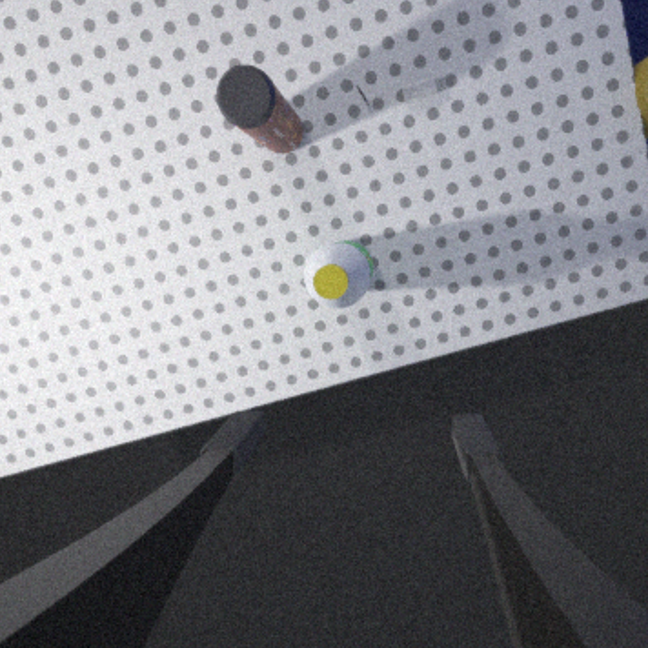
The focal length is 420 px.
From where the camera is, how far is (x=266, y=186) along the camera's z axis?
520 mm

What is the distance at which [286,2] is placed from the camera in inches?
18.58

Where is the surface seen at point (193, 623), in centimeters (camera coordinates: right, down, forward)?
(-40.9, 97.5, 150.0)

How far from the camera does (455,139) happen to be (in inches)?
18.65

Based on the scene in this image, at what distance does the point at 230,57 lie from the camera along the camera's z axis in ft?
1.622

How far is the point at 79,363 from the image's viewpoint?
0.609 meters

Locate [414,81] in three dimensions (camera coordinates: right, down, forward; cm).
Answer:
(10.6, -28.2, 46.8)

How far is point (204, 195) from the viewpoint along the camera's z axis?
1.753 feet

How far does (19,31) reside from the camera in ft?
1.725

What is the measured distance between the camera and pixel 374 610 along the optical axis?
4.581ft

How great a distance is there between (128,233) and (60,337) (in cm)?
16.8
